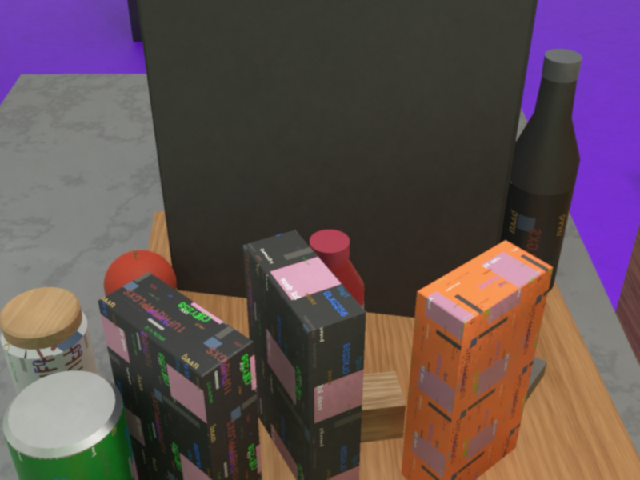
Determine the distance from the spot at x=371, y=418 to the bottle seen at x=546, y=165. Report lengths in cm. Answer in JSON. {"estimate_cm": 26.3}
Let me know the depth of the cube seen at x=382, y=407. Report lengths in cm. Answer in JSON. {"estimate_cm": 62.3}
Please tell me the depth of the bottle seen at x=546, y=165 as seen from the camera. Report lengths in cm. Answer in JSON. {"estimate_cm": 70.5}
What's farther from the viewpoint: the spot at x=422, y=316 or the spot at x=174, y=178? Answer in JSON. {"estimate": "spot at x=174, y=178"}
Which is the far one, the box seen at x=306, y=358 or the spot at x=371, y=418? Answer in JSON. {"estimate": "spot at x=371, y=418"}
